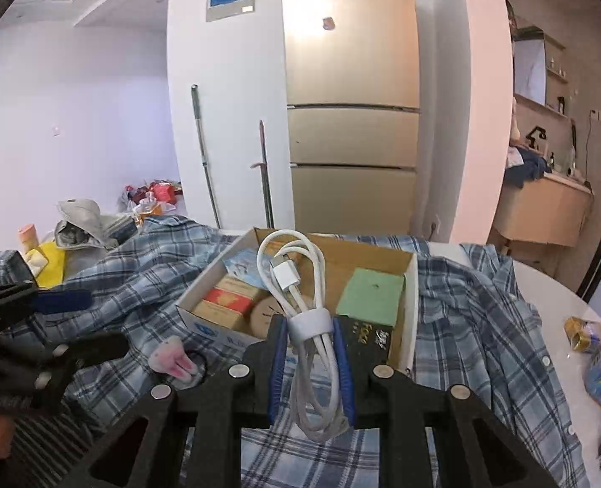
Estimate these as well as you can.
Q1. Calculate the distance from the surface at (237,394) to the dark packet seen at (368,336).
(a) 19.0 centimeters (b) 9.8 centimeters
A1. (a) 19.0 centimeters

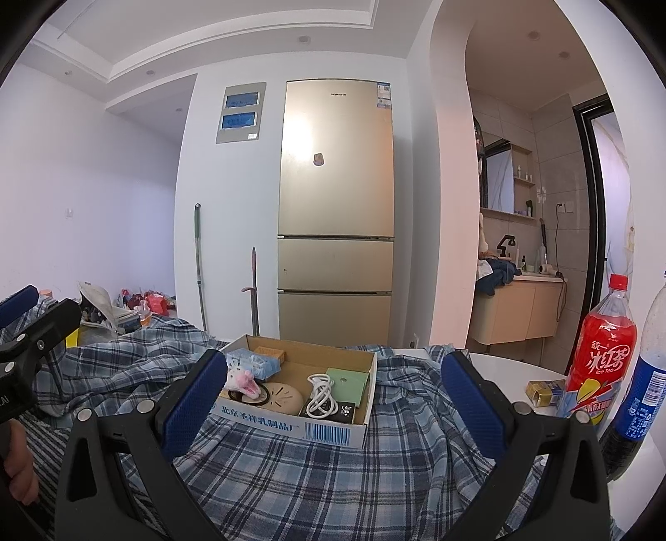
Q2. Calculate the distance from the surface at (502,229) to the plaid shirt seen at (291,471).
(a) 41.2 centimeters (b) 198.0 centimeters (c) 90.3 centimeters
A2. (b) 198.0 centimeters

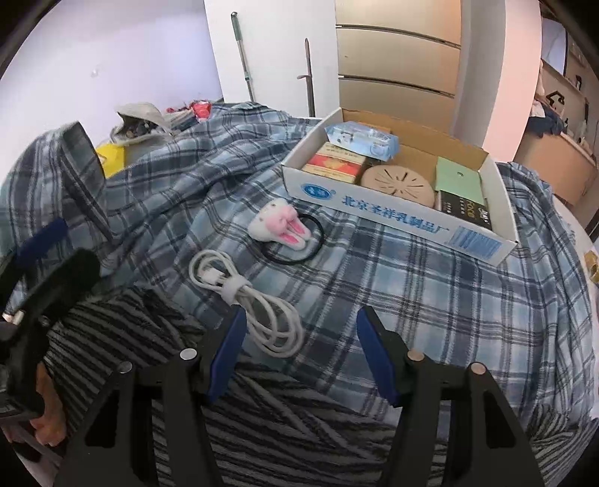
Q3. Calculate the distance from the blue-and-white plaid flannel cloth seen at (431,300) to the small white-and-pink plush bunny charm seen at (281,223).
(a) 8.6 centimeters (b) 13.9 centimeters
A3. (b) 13.9 centimeters

